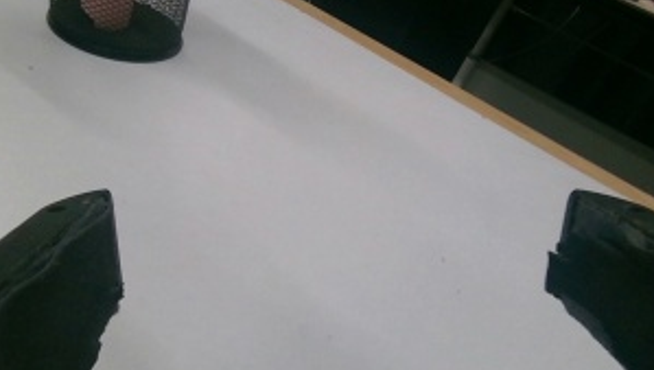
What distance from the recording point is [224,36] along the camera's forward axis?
35.6 centimetres

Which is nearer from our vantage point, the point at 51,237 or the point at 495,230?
the point at 51,237

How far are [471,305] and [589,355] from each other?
62 millimetres

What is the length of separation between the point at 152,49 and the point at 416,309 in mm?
214

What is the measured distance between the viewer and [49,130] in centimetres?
20.9

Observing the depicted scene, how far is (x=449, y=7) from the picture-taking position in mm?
1639

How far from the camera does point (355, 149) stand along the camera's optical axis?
0.30 m

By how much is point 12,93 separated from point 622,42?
172.1 centimetres

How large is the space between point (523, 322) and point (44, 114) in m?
0.25

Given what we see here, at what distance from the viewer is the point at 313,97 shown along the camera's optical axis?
0.33 m

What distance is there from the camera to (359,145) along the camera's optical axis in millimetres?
304

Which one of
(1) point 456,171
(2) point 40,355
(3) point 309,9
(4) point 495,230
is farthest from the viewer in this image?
(3) point 309,9

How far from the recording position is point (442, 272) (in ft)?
0.79

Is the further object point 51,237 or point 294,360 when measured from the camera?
point 294,360

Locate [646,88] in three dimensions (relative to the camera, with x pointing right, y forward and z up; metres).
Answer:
(0.985, 1.523, 0.299)

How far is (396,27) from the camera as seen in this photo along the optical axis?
1717mm

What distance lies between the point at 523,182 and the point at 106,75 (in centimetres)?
28.9

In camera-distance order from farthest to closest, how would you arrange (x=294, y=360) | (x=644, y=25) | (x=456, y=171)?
1. (x=644, y=25)
2. (x=456, y=171)
3. (x=294, y=360)

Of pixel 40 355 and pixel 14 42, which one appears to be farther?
pixel 14 42

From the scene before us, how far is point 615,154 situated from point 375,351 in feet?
5.53

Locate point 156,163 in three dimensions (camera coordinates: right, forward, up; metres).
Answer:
(-0.081, 0.220, 0.010)

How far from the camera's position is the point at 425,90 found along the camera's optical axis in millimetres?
418

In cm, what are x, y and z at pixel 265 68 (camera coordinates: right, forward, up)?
(-4.4, 33.8, 8.3)
